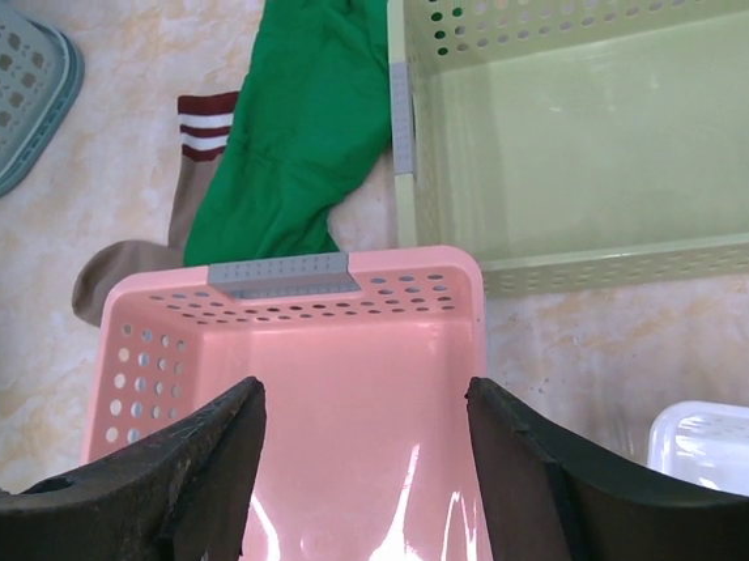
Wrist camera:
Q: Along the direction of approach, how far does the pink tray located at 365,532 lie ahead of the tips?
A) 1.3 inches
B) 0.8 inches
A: B) 0.8 inches
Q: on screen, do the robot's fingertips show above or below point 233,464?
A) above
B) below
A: A) above
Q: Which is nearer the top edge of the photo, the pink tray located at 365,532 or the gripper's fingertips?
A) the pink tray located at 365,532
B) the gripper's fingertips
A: B) the gripper's fingertips
